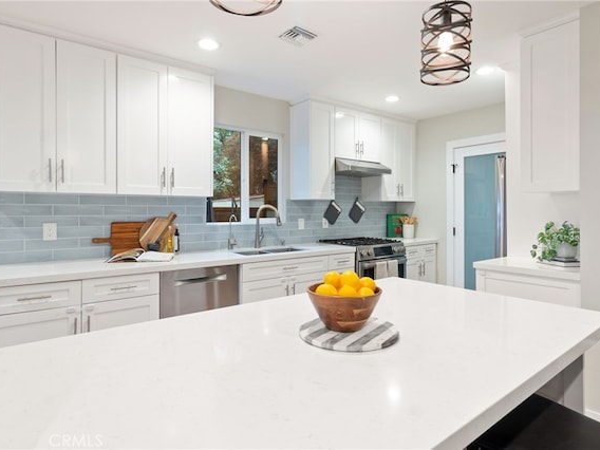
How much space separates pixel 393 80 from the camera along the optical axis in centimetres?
342

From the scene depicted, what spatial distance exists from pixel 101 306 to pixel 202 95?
178 centimetres

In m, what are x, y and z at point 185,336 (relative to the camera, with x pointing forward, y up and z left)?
(1.16, -0.35, 0.36)

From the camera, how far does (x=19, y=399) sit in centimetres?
78

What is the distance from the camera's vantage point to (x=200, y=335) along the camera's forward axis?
3.84ft

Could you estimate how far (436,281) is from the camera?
473 centimetres

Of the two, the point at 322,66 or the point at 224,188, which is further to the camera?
the point at 224,188

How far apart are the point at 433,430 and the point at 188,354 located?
64 cm

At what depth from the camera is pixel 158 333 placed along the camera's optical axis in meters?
1.19

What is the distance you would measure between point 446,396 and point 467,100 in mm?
3927

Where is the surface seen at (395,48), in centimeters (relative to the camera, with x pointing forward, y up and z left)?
(274, 129, -69)

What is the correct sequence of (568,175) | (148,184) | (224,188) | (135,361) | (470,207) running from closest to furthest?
(135,361) → (568,175) → (148,184) → (224,188) → (470,207)

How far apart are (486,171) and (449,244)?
944 mm

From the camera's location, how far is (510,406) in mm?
821

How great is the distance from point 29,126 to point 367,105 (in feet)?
10.3

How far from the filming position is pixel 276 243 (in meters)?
3.91

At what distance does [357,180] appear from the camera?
185 inches

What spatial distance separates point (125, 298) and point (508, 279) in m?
2.55

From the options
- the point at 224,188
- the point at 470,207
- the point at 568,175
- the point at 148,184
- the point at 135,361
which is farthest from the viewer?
the point at 470,207

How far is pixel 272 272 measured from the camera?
310 centimetres

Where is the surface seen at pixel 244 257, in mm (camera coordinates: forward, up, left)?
(2942, -253, 437)

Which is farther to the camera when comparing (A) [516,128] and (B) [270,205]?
(B) [270,205]
